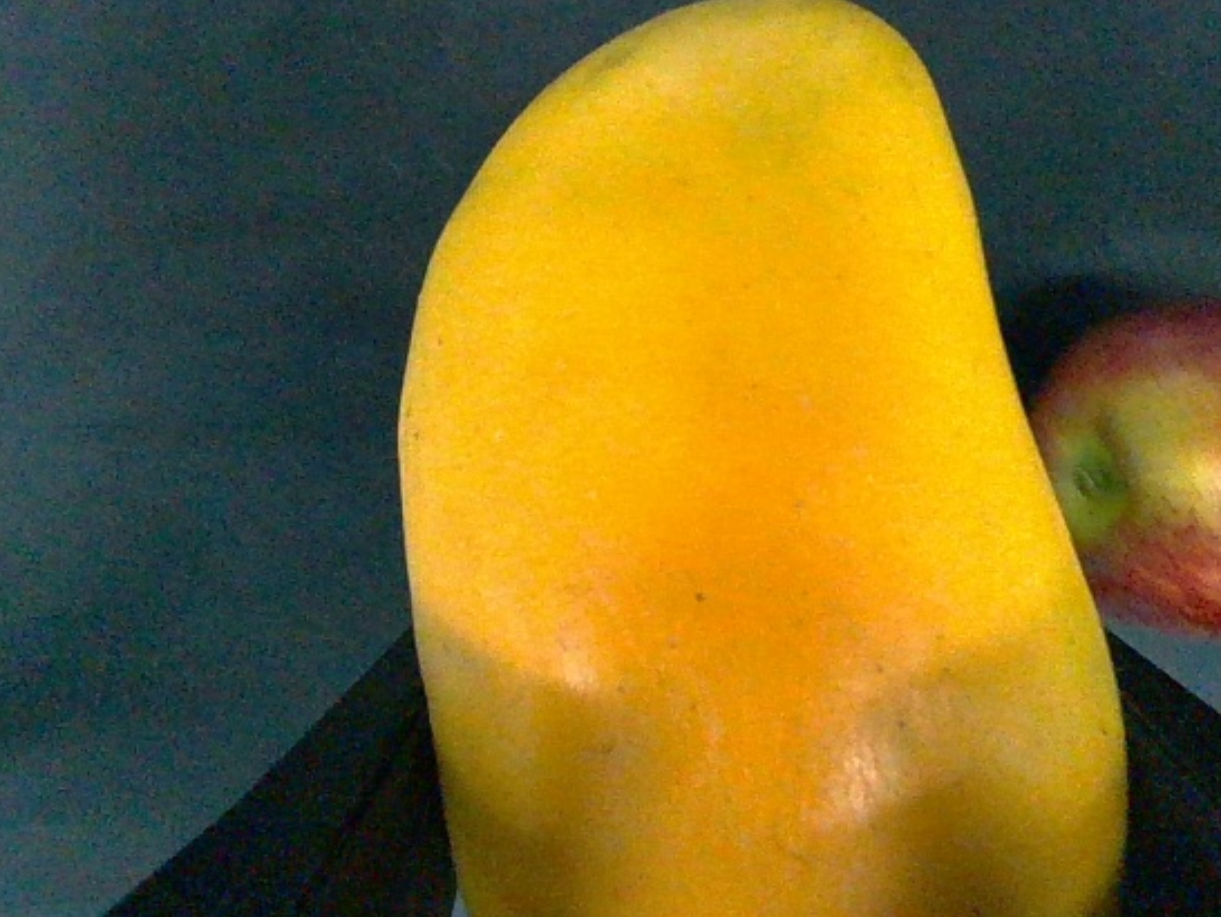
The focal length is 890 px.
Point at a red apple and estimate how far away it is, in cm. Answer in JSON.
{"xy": [1219, 470], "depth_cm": 16.9}
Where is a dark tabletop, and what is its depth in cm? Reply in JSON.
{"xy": [146, 256], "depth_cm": 26.8}
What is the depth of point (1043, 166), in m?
0.247
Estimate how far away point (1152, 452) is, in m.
0.176
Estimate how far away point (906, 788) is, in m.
0.064
